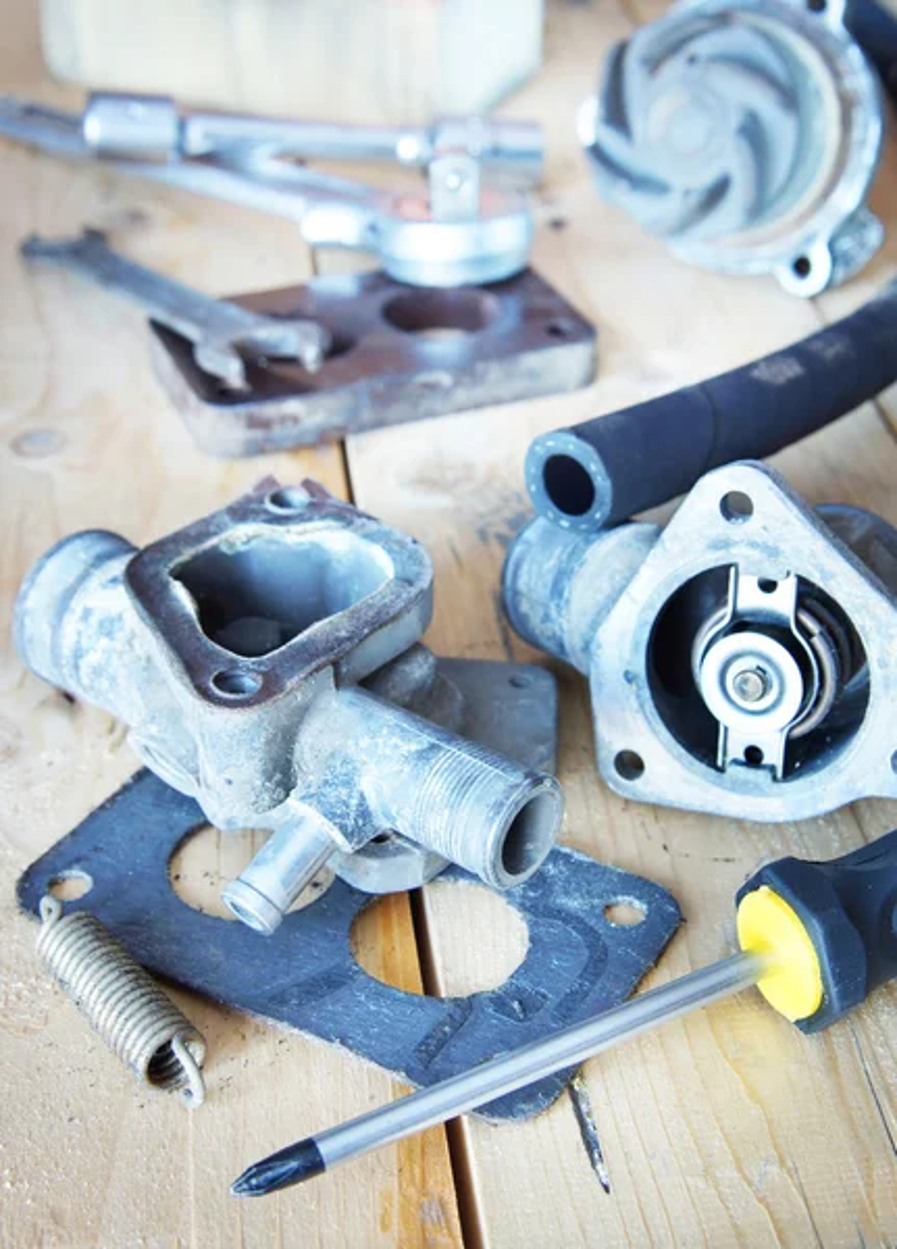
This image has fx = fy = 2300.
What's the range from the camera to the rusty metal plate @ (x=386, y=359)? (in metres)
The depth is 0.586 metres.
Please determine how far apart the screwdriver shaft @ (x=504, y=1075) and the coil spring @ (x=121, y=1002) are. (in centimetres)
I'd say 7.0 centimetres.
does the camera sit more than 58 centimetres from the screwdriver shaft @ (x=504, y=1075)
no
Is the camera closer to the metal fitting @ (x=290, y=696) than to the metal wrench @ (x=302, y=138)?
yes
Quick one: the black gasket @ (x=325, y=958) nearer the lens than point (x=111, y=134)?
yes
